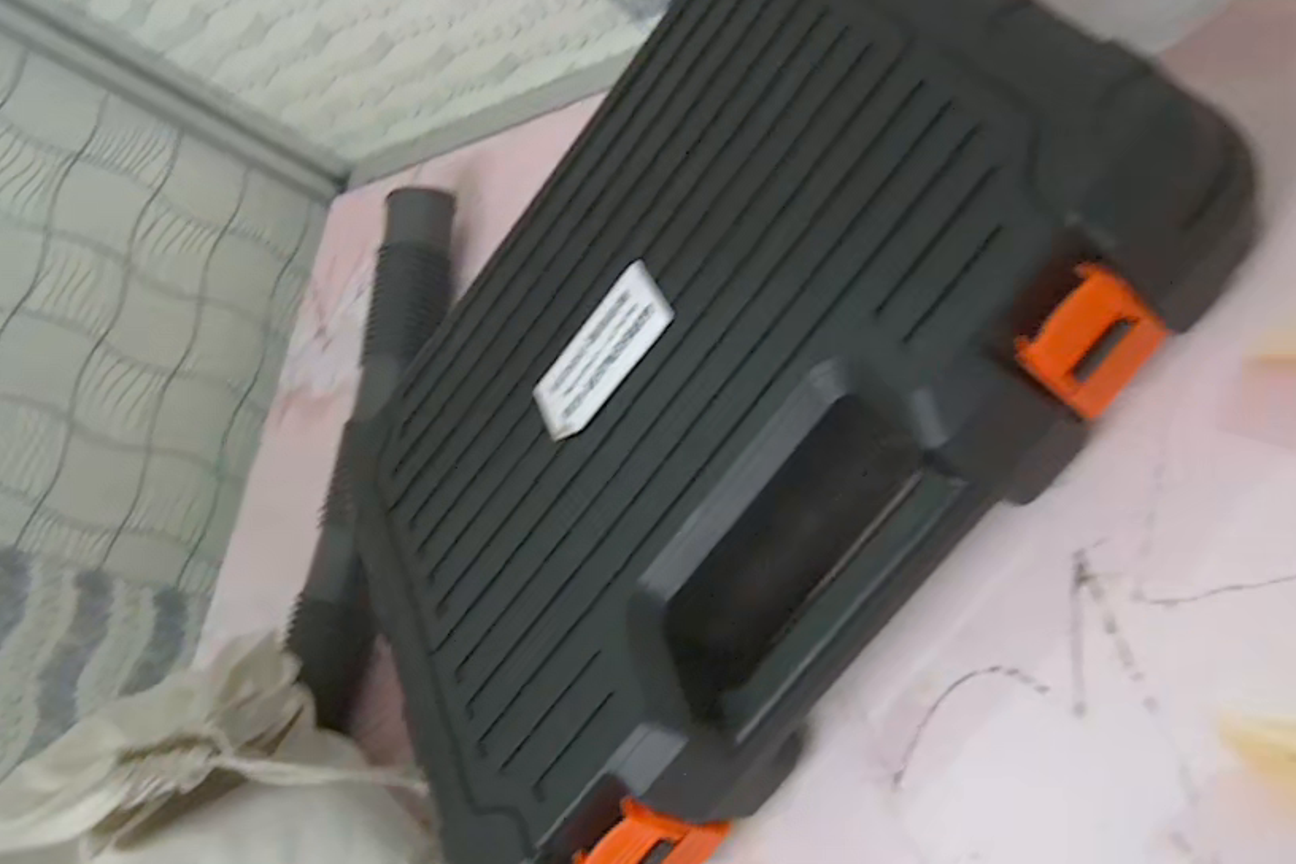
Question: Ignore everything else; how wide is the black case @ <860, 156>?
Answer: 34.9 cm

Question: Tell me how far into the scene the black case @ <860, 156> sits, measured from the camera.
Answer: 38.1 cm

